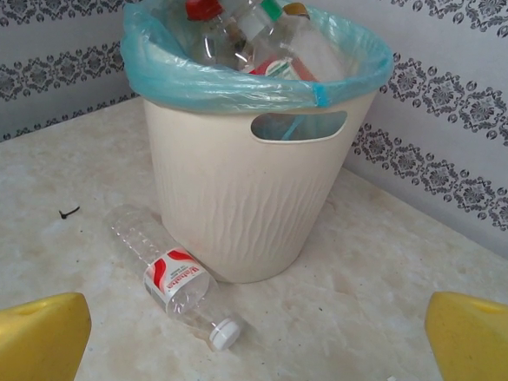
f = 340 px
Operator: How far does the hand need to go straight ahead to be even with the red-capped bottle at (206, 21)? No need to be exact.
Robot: Around 37 centimeters to go.
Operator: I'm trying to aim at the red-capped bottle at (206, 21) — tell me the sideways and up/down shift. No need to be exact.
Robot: Go 6 centimeters left and 7 centimeters up.
